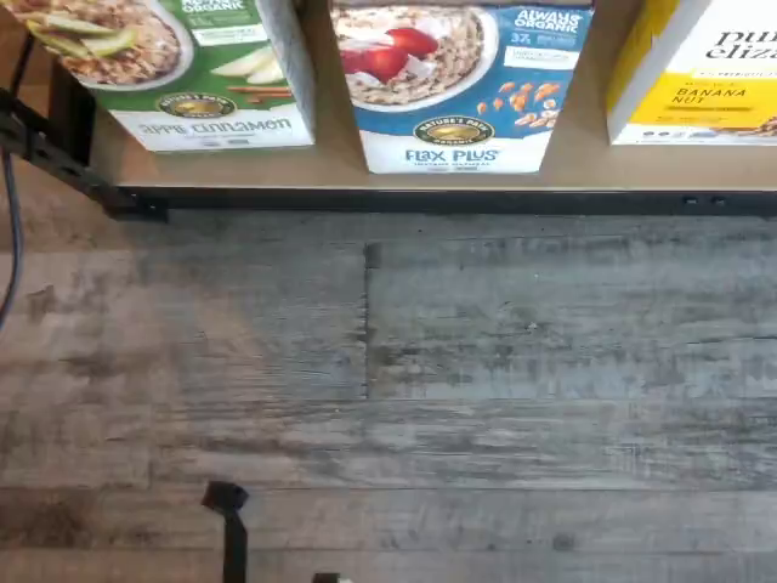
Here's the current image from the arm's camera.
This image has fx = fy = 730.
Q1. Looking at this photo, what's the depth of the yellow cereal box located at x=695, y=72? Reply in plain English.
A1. From the viewpoint of this photo, the yellow cereal box located at x=695, y=72 is 41.2 cm away.

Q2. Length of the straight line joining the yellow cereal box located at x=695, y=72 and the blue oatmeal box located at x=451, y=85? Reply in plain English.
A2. The vector from the yellow cereal box located at x=695, y=72 to the blue oatmeal box located at x=451, y=85 has a length of 13.6 cm.

